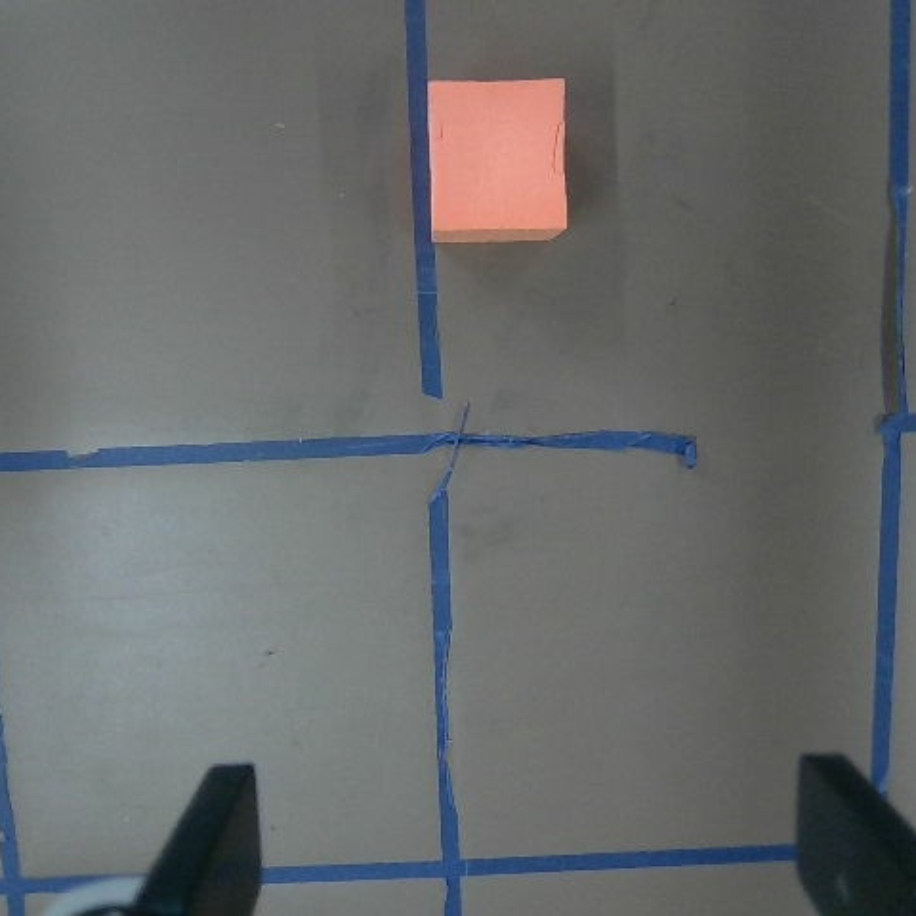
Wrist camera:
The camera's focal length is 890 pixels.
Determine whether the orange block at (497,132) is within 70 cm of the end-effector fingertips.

yes

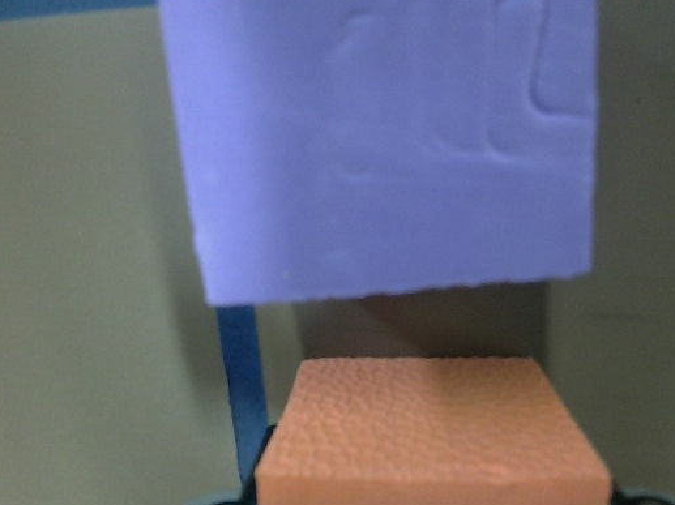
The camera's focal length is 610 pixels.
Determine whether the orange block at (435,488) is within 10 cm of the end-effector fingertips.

yes

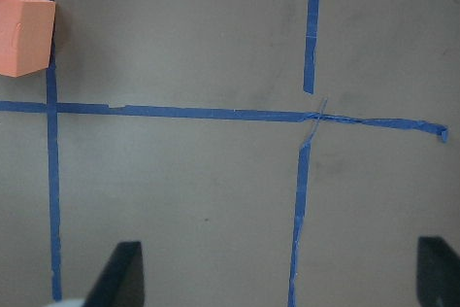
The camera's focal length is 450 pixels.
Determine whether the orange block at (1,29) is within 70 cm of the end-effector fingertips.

yes

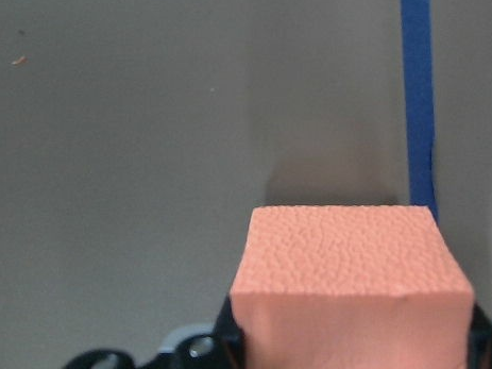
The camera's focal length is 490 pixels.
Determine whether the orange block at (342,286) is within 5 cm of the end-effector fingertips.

yes

